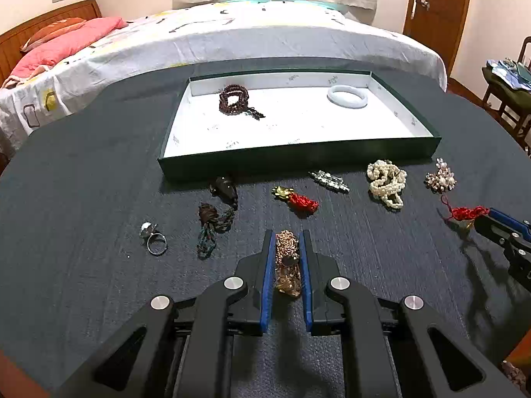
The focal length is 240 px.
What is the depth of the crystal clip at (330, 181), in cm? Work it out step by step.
Real span ≈ 4.3 cm
Edge pixels: (309, 173), (349, 189)
Span in pixels = √((349 − 309)² + (189 − 173)²) = 43 px
Distance from the camera = focal length × real span ÷ span in pixels = 240 × 4.3 ÷ 43 = 24.0 cm
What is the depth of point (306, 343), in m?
0.13
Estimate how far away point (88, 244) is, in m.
0.16
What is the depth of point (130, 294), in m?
0.14
